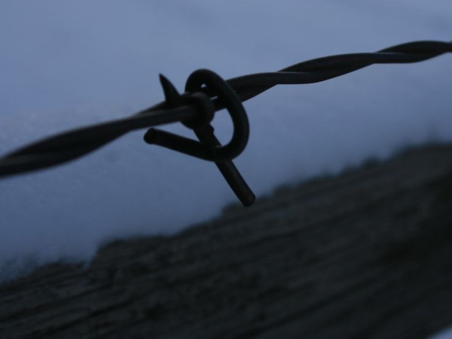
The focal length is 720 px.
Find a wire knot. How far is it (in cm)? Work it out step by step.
Location: (204, 127)
Edge pixels: (163, 75), (250, 204)
Size in the image = sqrt((250 - 163)^2 + (204 - 75)^2) = 156 px
Physical size: about 3.3 cm
Depth = focal length * physical size / size in the image = 720 * 3.3 / 156 = 15.2 cm
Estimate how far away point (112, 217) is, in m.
0.20
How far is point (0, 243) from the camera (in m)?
0.18
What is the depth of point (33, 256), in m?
0.18
